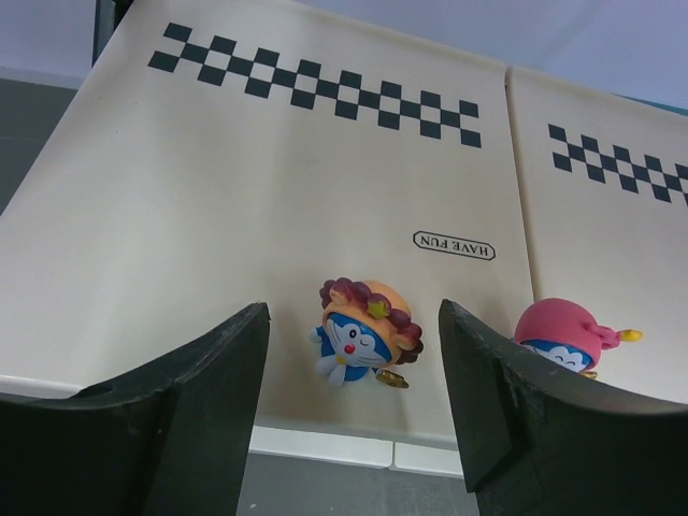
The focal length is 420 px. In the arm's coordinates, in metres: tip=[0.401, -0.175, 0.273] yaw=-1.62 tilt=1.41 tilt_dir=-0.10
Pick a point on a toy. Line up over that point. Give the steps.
Toy: at (367, 332)
Spot straight below the gripper: (352, 312)
Gap right in the picture ≈ 0.001 m
Gap up in the picture ≈ -0.013 m
Picture right, in the arm's axes = (cos(yaw), sin(yaw)) = (cos(-1.62), sin(-1.62)) = (-0.049, -0.999)
Picture up, in the arm's axes = (-sin(yaw), cos(yaw)) = (0.999, -0.049)
Move = gap right × picture right + gap up × picture up = 0.001 × (-0.049, -0.999) + (-0.013) × (0.999, -0.049) = (-0.013, 0.000) m
New position = tip + move = (0.401, -0.175) + (-0.013, 0.000) = (0.388, -0.175) m
Length of the move = √((-0.013)² + 0.000²) = 0.013 m
Lined up already (within 0.02 m)? 0.013 < 0.02, so yes
